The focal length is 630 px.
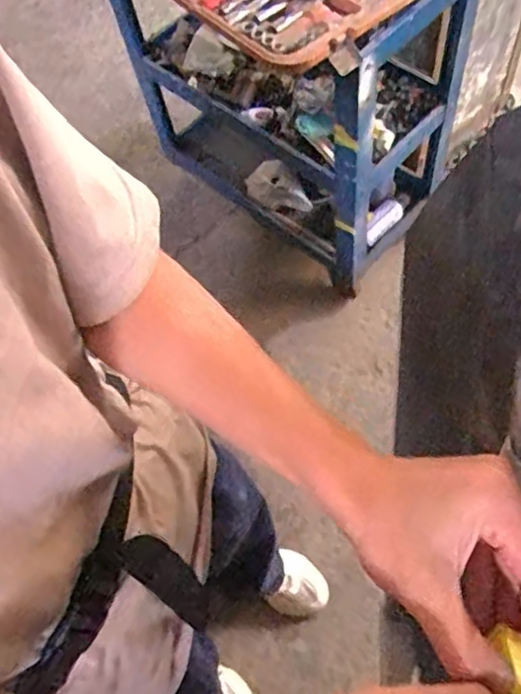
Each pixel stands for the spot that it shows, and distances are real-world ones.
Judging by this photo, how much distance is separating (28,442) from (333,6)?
2.874 feet

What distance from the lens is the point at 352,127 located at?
101.1cm

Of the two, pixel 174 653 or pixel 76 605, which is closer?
pixel 76 605

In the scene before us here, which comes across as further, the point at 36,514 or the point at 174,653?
the point at 174,653

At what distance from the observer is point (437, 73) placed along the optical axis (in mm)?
1268

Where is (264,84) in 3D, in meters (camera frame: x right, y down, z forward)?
(0.010, -0.574, 1.322)

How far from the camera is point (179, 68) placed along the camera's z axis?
1421 millimetres

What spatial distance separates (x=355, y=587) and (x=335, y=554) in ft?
0.243

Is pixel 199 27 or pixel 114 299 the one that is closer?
pixel 114 299

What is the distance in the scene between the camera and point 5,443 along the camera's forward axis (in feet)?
0.993

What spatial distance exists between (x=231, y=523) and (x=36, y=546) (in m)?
0.413

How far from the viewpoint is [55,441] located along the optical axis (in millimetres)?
338

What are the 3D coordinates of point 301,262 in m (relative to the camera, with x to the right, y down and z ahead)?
(0.110, -0.228, 1.649)

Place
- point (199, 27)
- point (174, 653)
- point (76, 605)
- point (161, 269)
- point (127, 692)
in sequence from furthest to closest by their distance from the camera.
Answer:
point (199, 27)
point (174, 653)
point (127, 692)
point (76, 605)
point (161, 269)

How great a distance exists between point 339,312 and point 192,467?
1.116 meters

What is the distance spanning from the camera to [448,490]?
11.97 inches

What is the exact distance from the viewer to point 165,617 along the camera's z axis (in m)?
0.524

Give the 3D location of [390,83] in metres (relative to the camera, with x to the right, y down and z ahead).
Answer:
(0.282, -0.573, 1.297)

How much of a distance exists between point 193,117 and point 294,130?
42.7 centimetres

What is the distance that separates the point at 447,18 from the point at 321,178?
1.304 ft

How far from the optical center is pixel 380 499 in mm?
323

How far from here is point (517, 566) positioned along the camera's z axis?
0.982ft

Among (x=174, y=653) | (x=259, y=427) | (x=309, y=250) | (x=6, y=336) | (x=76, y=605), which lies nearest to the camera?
(x=6, y=336)
